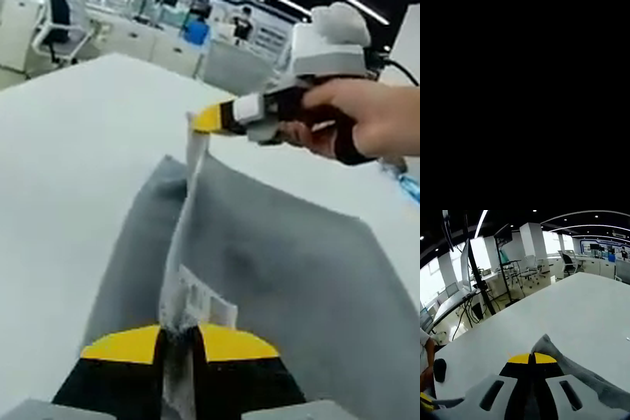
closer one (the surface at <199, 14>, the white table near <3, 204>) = white table near <3, 204>
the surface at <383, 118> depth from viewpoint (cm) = 21
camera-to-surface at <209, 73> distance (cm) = 232
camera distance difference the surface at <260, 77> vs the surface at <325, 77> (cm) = 228
